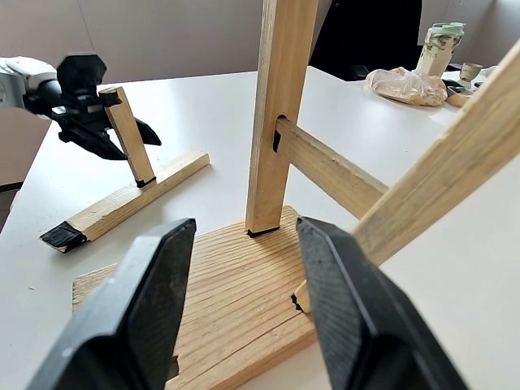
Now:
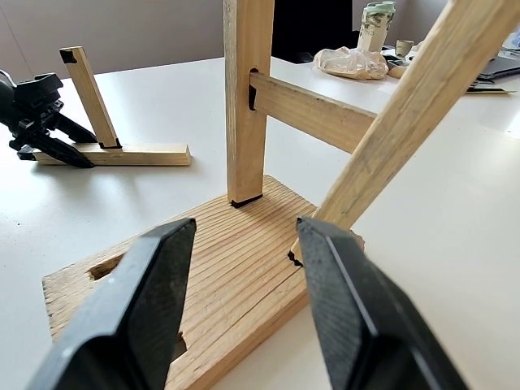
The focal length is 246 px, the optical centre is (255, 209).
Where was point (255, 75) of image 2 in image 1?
[281, 123]
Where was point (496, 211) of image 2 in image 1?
out of view
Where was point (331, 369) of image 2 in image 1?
on the gripper
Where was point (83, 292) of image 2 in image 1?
hidden
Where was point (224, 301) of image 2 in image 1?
[221, 332]
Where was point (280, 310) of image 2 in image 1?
[271, 354]
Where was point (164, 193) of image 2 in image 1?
[193, 209]
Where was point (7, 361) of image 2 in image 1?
[37, 345]
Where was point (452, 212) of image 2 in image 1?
[486, 274]
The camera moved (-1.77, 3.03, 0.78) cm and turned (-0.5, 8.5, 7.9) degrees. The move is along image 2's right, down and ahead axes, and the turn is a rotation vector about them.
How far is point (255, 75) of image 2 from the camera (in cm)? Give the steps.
Same point in image 1: (281, 123)
Lens distortion: small
Corrected for the turn = (281, 123) rotated by (0.5, -8.5, -7.9) degrees = (232, 120)
Parallax in y = 120 − 75 = 45 px
Pixels from centre = 120 − 209 = -89 px
Depth = (focal length × move down − pixels from centre × move ahead) / parallax = (246 × 3.03 − (-89) × 0.78) / 45 = (745.38 − (-69.42)) / 45 = 814.8 / 45 = 18.1 cm
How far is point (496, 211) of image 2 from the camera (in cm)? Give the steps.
Same point in image 1: out of view, so can't triangulate
Estimated depth ≈ 27.3 cm
